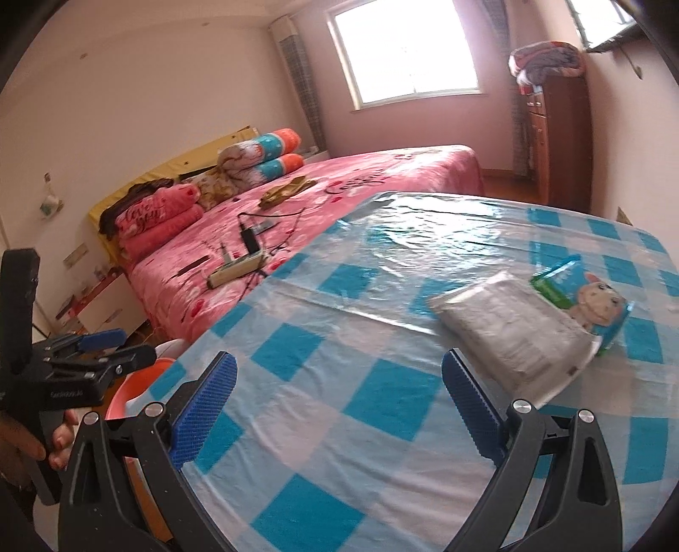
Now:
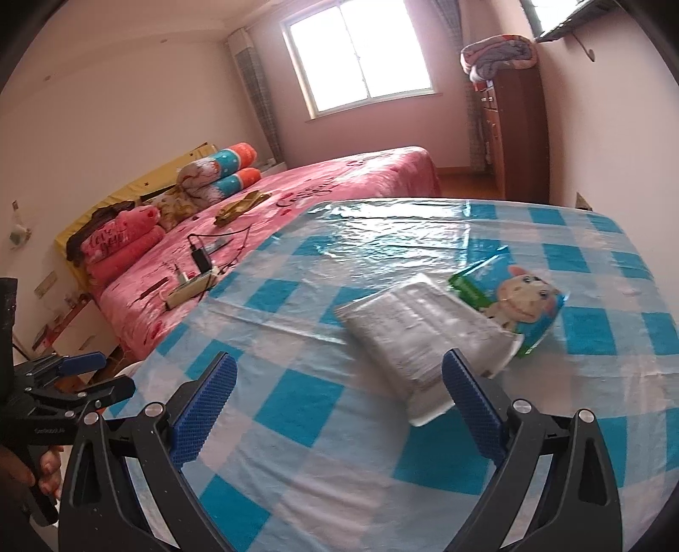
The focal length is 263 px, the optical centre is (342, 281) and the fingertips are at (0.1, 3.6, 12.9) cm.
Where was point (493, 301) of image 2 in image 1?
[574, 304]
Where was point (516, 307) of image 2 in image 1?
[593, 311]
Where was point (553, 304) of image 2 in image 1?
[621, 311]
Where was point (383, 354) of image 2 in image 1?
[487, 347]
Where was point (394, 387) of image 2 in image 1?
[498, 378]
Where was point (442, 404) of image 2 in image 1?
[543, 395]
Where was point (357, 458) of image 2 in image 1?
[462, 450]
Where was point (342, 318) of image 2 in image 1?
[435, 309]
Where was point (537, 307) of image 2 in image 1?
[610, 312]
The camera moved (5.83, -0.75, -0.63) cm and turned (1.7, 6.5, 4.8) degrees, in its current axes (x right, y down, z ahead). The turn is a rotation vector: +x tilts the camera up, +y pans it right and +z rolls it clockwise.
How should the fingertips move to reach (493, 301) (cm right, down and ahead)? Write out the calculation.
In image 1: (574, 304)
Lens distortion: too large to triangulate
Estimated depth ≈ 18.4 cm
Right of the camera ≈ 12.0 cm
Down from the camera ≈ 1.6 cm
Offset = (right, down, depth) − fingertips = (12.0, 1.6, 18.4) − (0.1, 3.6, 12.9) = (11.9, -2.0, 5.5) cm
Would closing now pinch that exact spot? no
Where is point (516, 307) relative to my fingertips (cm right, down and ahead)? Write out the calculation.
In image 1: (593, 311)
Lens distortion: too large to triangulate
Estimated depth ≈ 16.5 cm
Right of the camera ≈ 13.1 cm
Down from the camera ≈ 2.0 cm
Offset = (right, down, depth) − fingertips = (13.1, 2.0, 16.5) − (0.1, 3.6, 12.9) = (13.0, -1.6, 3.6) cm
Would closing now pinch that exact spot? no
